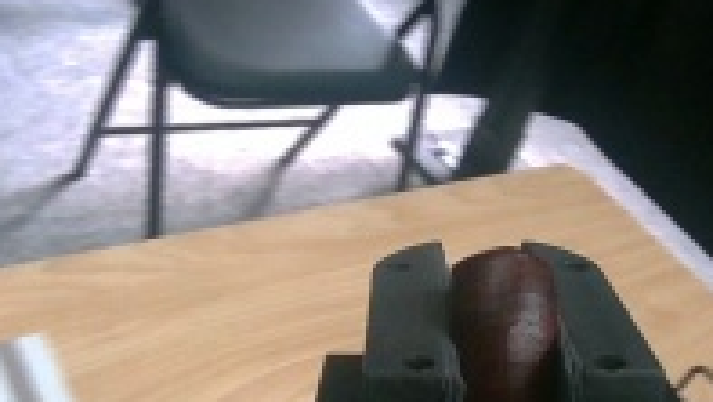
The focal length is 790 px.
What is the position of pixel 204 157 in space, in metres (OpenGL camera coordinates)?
(-0.289, 0.079, -1.554)

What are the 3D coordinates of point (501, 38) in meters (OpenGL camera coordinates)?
(0.304, 0.334, -1.661)

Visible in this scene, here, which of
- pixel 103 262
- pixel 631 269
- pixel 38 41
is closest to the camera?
pixel 103 262

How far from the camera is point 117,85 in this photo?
3.906 ft

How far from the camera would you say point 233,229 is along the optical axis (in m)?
0.537

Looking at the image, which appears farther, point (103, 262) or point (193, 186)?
point (193, 186)

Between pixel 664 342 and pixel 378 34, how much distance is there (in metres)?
0.758

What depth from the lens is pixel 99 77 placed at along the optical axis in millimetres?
1690

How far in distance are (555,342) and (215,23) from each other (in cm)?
105.5

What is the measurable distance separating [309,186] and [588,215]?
0.947 metres

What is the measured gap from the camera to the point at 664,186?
1568 millimetres

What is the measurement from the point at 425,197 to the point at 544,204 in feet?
0.370

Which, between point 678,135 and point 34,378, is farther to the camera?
point 678,135

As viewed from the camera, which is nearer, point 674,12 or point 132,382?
point 132,382

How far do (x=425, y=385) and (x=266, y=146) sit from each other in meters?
1.573

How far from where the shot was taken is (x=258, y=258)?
522 mm

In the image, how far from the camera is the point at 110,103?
1234 millimetres

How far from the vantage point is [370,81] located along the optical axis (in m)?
1.132

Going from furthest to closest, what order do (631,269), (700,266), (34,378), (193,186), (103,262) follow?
(700,266) → (193,186) → (631,269) → (103,262) → (34,378)

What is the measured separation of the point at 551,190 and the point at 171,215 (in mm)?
872

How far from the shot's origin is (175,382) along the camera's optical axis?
0.428 meters

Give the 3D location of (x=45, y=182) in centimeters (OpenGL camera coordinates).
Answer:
(-53.3, 2.7, -139.7)

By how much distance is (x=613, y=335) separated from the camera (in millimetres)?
81
